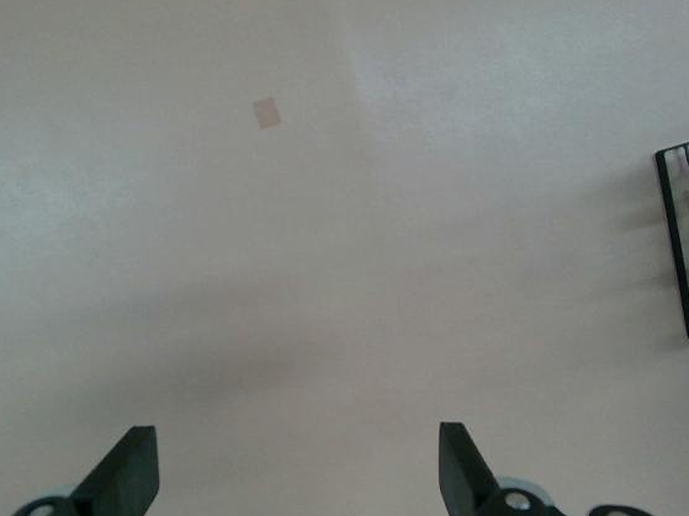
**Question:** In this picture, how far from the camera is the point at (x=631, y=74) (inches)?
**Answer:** Approx. 20.6 inches

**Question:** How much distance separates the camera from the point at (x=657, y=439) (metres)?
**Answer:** Approx. 0.591 metres

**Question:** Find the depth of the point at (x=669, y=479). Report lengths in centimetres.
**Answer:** Approx. 59.9 centimetres

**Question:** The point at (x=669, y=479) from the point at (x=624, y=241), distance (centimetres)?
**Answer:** Approx. 30.7 centimetres

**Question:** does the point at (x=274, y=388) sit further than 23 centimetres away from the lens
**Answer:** Yes

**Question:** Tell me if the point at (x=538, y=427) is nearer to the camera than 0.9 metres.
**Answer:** Yes

